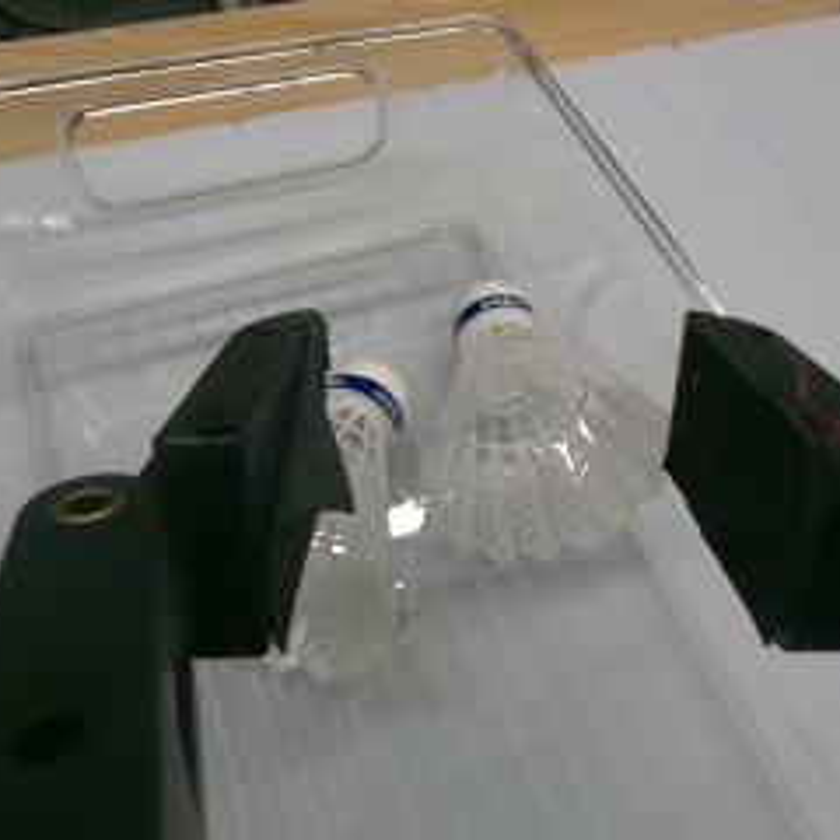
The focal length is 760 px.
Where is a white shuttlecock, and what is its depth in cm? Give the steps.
Pixel: (351, 610)
Endpoints: (336, 673), (391, 373)
Span in pixels = √((391 − 336)² + (673 − 373)²) = 305 px
True span ≈ 7.7 cm
Distance from the camera = focal length × true span / span in pixels = 760 × 7.7 / 305 = 19.2 cm
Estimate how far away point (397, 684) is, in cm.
18.9
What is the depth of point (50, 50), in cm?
32.3
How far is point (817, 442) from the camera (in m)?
0.080
